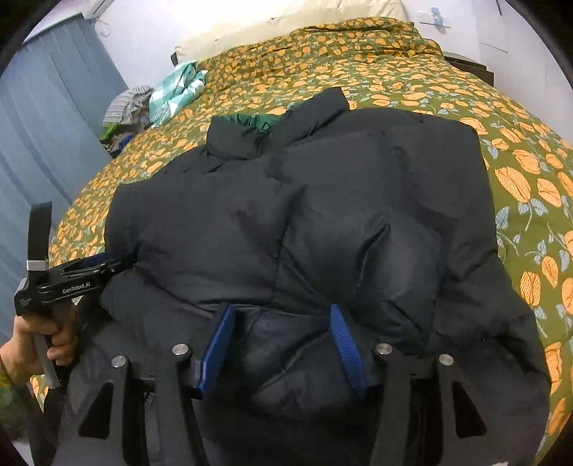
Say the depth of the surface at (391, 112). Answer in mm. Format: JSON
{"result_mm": 188}
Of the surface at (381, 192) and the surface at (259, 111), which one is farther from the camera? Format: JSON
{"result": "surface at (259, 111)"}
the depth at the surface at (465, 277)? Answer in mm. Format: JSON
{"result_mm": 88}
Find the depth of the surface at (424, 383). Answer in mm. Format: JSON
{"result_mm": 57}
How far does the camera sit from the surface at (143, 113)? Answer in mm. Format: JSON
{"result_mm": 1493}
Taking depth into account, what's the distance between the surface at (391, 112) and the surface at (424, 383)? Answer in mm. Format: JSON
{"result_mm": 247}
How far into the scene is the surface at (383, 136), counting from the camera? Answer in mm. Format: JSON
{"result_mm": 160}
